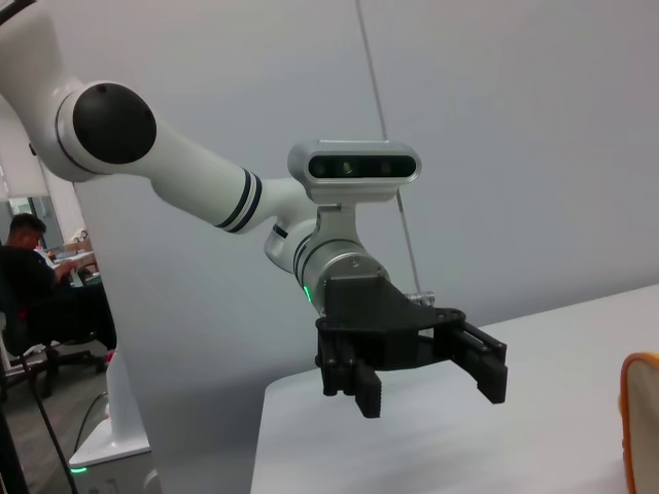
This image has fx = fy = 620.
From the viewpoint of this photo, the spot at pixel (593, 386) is 58 centimetres away.
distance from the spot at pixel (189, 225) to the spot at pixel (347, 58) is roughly 29 centimetres
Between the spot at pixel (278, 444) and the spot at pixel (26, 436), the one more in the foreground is the spot at pixel (278, 444).
